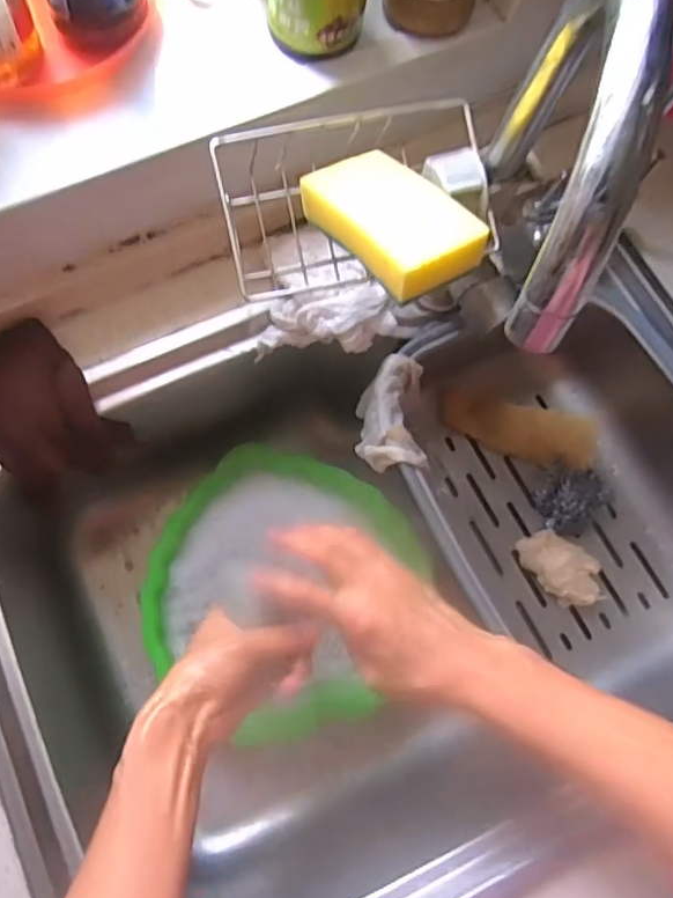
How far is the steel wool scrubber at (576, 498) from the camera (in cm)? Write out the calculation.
Opposite edges: (533, 500), (610, 500)
Actual size ≈ 6.8 cm
Apparent size = 610 - 533 = 77 px
Focal length ≈ 670 px
Depth = focal length * actual size / apparent size = 670 * 6.8 / 77 = 59.2 cm
